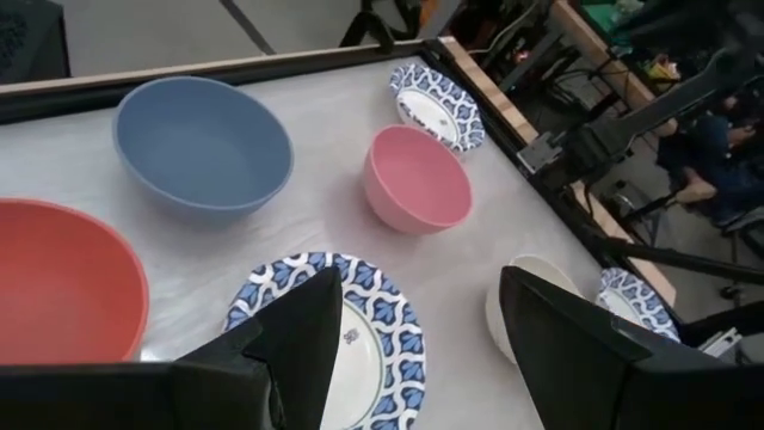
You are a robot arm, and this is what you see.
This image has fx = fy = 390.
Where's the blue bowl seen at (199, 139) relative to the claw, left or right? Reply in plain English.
Left, I think.
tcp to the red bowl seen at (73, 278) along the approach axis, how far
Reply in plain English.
Around 163 millimeters forward.
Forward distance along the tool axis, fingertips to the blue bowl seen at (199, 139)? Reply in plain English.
Looks like 323 millimeters.
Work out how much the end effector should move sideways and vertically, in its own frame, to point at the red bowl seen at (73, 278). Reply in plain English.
Move 250 millimeters to the left and 88 millimeters down.
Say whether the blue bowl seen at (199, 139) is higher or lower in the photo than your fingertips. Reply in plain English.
The blue bowl seen at (199, 139) is higher in the photo.
